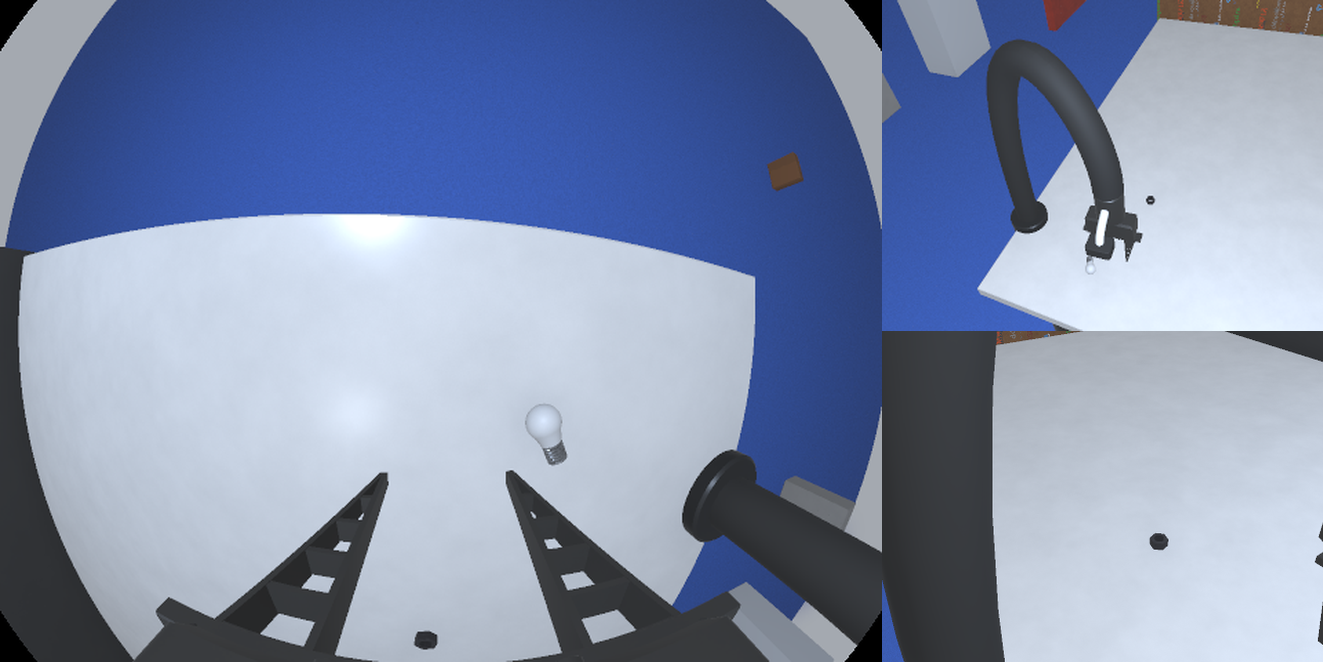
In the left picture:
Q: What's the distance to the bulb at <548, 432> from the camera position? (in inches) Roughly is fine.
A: 7 in
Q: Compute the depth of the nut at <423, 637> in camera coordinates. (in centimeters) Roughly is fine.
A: 20 cm
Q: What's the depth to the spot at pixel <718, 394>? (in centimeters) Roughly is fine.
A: 20 cm
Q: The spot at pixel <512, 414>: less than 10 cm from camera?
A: No
